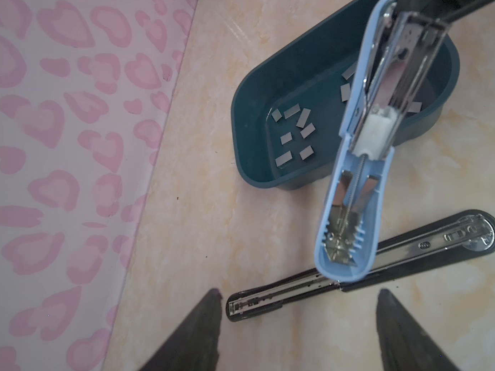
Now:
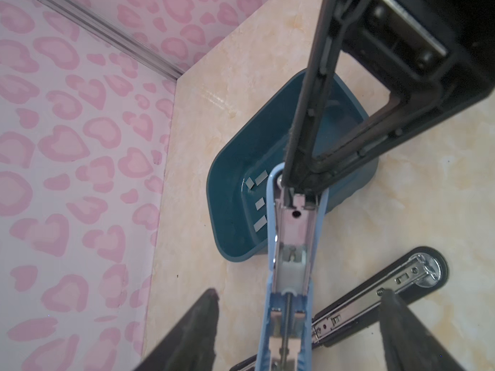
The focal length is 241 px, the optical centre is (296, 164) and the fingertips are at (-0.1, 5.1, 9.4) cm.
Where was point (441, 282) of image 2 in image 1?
[491, 248]
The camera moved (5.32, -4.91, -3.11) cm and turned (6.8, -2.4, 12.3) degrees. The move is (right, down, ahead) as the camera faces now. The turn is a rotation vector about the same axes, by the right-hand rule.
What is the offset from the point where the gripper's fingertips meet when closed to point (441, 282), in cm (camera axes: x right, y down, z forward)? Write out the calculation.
Same point in image 1: (491, 248)
Lens distortion: small
Without the rotation = (491, 248) rotated by (-6.8, 2.4, -12.3) degrees = (535, 236)
Disparity in x = 535 - 441 = 94 px
Pixels from centre = 535 - 296 = 239 px
Depth = (focal length * move right - pixels from centre * move ahead) / disparity = (241 * 5.32 - 239 * (-3.11)) / 94 = (1282.12 - (-743.29)) / 94 = 2025.41 / 94 = 21.5 cm
Right of the camera ≈ 13.0 cm
Down from the camera ≈ 9.8 cm
From the fingertips = (right, down, depth) - fingertips = (13.0, 9.8, 21.5) - (-0.1, 5.1, 9.4) = (13.1, 4.7, 12.1) cm
Between the fingers? no
